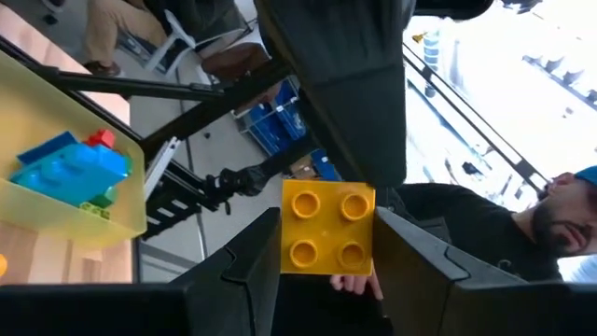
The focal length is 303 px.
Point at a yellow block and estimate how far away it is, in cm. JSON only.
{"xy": [327, 229], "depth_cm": 10.4}
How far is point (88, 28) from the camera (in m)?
1.549
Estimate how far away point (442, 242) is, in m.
0.076
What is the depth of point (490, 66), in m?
2.708
